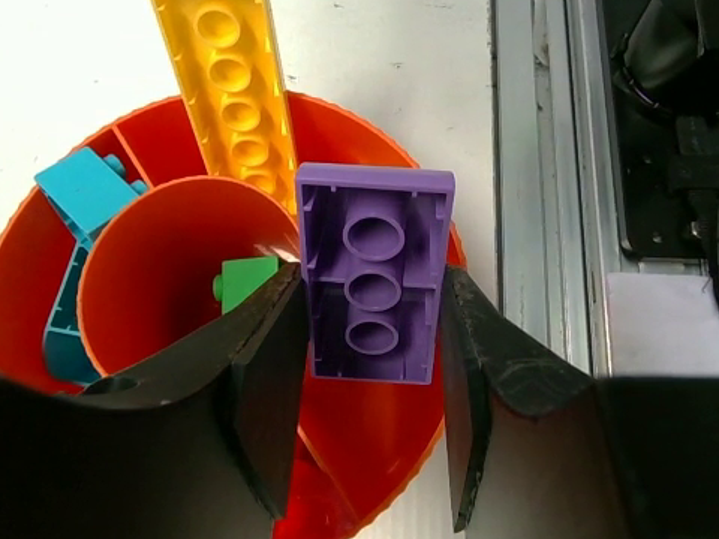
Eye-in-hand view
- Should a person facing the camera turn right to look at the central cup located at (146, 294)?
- yes
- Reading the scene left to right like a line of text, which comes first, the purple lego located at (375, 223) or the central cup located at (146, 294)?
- the central cup
